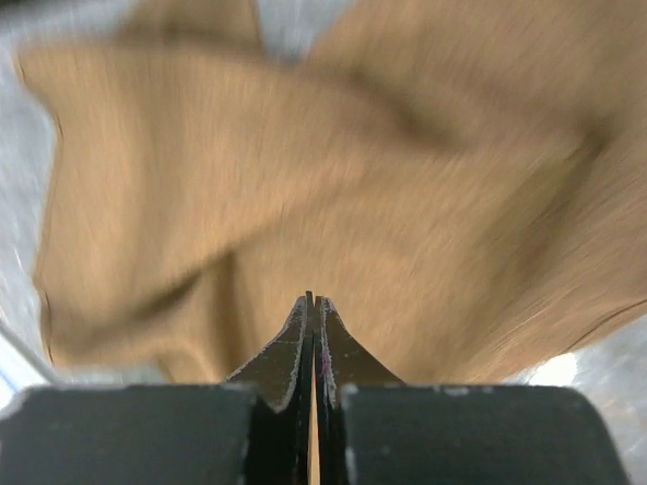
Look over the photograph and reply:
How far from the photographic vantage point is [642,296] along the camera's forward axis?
185 mm

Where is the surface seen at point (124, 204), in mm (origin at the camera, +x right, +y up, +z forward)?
(-163, 31, 346)

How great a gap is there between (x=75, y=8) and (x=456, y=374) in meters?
0.373

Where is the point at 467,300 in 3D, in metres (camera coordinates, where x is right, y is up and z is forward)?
(0.075, -0.031, 0.224)

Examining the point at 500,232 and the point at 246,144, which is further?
the point at 246,144

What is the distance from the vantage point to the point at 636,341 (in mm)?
190

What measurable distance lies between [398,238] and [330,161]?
5.8 cm

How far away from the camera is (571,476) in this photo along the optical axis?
1.17 inches

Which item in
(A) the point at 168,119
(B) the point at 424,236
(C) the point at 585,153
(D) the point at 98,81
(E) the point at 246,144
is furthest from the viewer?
(D) the point at 98,81

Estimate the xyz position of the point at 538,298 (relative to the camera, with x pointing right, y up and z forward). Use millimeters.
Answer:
(104, -27, 207)

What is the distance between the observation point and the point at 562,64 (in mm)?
181

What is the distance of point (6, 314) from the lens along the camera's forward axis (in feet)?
1.657

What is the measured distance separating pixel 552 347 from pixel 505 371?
1.08 inches

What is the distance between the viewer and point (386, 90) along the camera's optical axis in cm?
21.9

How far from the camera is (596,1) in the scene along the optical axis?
17.0 cm

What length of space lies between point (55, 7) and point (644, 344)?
1.470 ft

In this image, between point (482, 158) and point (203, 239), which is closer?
point (482, 158)

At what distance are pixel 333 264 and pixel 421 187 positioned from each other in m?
0.072

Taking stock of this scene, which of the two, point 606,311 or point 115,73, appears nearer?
point 606,311

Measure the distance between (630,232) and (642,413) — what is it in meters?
0.086

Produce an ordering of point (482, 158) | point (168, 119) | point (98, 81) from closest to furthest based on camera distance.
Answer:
point (482, 158), point (168, 119), point (98, 81)

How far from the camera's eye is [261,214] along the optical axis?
27.3 centimetres

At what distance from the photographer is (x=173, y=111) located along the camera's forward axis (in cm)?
29.6
